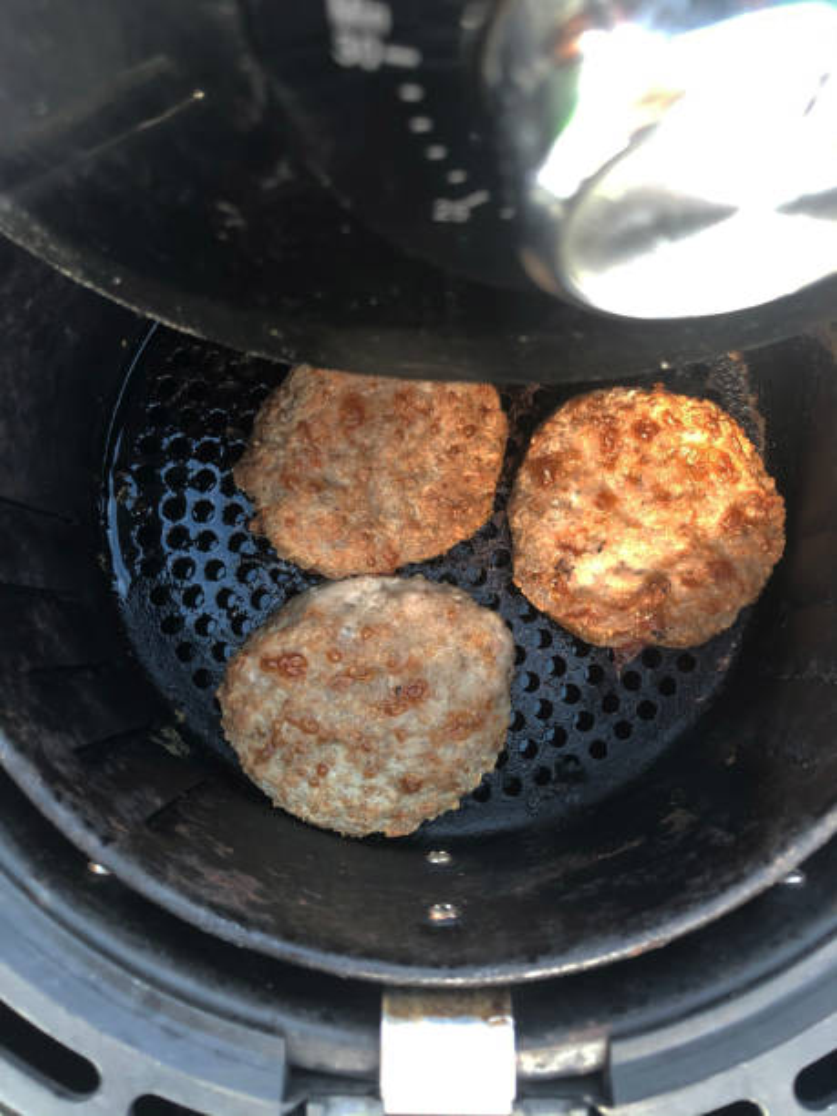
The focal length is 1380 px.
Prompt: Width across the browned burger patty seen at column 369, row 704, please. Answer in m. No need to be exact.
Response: 0.08 m

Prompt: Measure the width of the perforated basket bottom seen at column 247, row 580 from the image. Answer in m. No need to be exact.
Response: 0.20 m

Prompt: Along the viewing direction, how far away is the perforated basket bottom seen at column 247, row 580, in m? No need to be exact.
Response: 0.43 m

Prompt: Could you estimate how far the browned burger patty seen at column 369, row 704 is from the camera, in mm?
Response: 398 mm

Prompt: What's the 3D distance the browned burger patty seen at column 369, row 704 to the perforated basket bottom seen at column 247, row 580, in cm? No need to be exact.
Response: 6 cm

